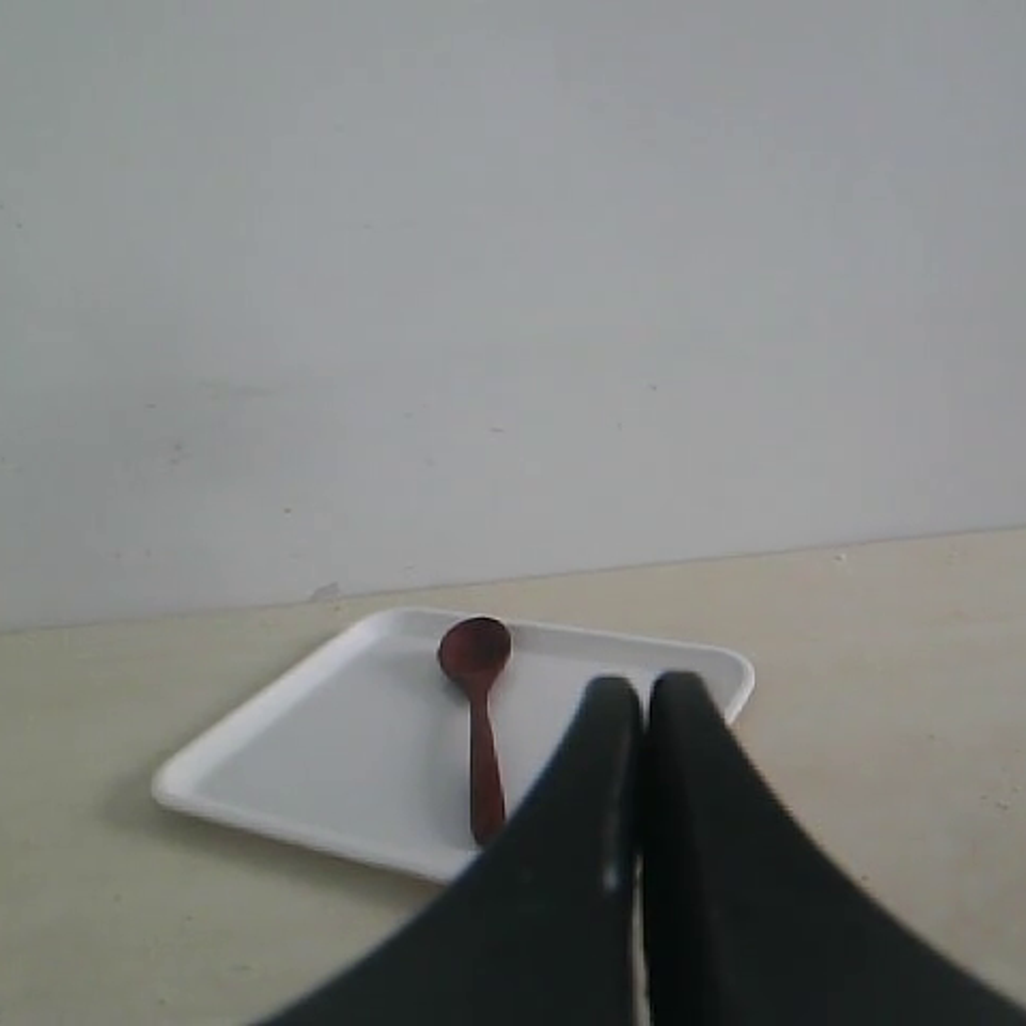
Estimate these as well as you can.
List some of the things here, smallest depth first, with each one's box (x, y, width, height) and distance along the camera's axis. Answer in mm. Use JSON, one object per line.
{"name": "white tray", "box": [152, 609, 603, 272], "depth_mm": 539}
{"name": "brown wooden spoon", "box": [438, 618, 73, 228], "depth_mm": 600}

